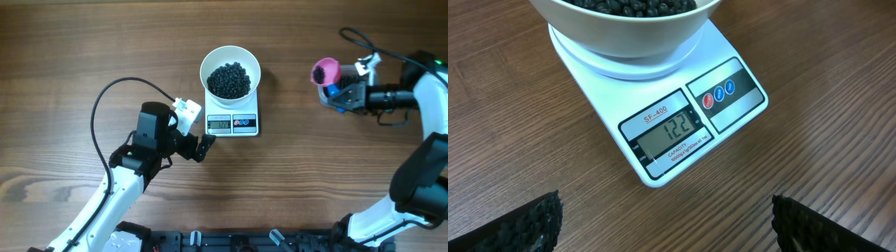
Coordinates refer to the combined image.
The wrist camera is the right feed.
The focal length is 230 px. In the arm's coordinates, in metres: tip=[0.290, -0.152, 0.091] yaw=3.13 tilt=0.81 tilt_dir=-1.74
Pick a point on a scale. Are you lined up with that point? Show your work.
Scale: pixel (679, 133)
Going straight down, the gripper lands at: (651, 207)
Gap right in the picture ≈ 0.020 m
Gap up in the picture ≈ 0.061 m
Picture right, in the arm's axes = (cos(yaw), sin(yaw)) = (cos(3.13), sin(3.13)) = (-1.000, 0.012)
Picture up, in the arm's axes = (-sin(yaw), cos(yaw)) = (-0.012, -1.000)
Move = gap right * picture right + gap up * picture up = 0.020 * (-1.000, 0.012) + 0.061 * (-0.012, -1.000) = (-0.021, -0.061) m
Goal = tip + move = (0.290, -0.152) + (-0.021, -0.061) = (0.269, -0.213) m
Distance to move = sqrt((-0.021)^2 + (-0.061)^2) = 0.065 m
Lined up (within 0.02 m)? 0.065 >= 0.02, so no
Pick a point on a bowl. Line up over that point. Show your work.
Bowl: pixel (623, 29)
Going straight down, the gripper lands at: (651, 207)
Gap right in the picture ≈ -0.027 m
Gap up in the picture ≈ 0.096 m
Picture right, in the arm's axes = (cos(yaw), sin(yaw)) = (cos(3.13), sin(3.13)) = (-1.000, 0.012)
Picture up, in the arm's axes = (-sin(yaw), cos(yaw)) = (-0.012, -1.000)
Move = gap right * picture right + gap up * picture up = -0.027 * (-1.000, 0.012) + 0.096 * (-0.012, -1.000) = (0.026, -0.096) m
Goal = tip + move = (0.290, -0.152) + (0.026, -0.096) = (0.316, -0.248) m
Distance to move = sqrt(0.026^2 + (-0.096)^2) = 0.099 m
Lined up to begin with (within 0.02 m)? 0.099 >= 0.02, so no
